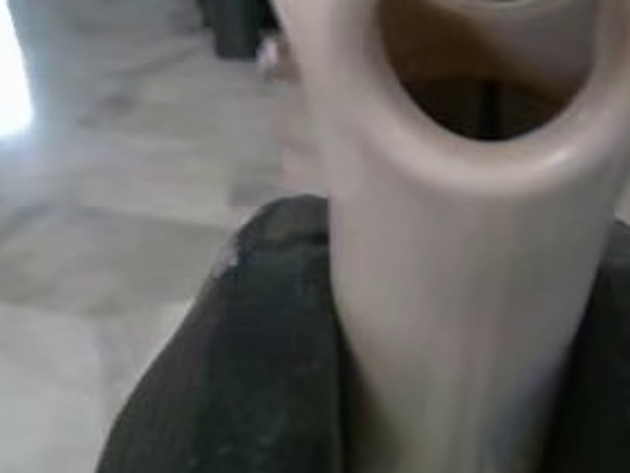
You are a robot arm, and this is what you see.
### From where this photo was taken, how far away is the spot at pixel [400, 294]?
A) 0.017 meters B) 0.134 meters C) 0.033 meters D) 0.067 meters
D

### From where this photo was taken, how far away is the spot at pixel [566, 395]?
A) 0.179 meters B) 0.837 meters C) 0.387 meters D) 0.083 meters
D

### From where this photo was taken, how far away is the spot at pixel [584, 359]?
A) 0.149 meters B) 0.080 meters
B

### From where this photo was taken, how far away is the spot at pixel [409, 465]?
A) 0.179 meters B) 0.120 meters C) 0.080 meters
C

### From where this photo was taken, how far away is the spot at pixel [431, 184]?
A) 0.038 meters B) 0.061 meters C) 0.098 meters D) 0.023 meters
B

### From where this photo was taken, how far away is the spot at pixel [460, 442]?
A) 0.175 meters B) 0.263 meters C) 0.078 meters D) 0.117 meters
C

